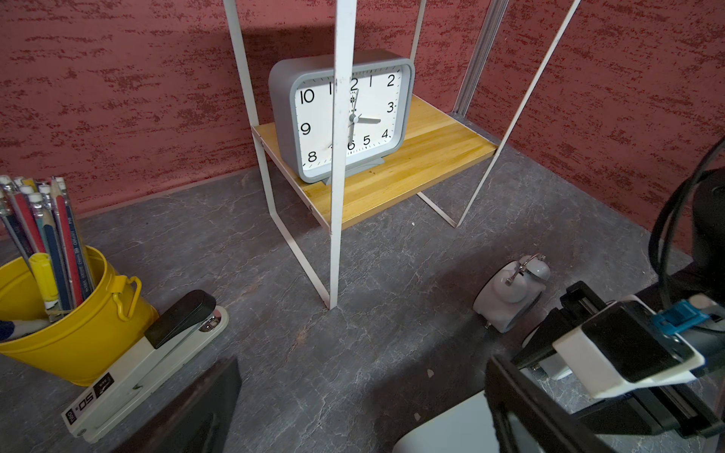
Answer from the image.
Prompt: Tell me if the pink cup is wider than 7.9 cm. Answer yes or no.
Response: The camera can't see the pink cup from here.

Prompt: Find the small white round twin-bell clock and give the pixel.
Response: column 510, row 294

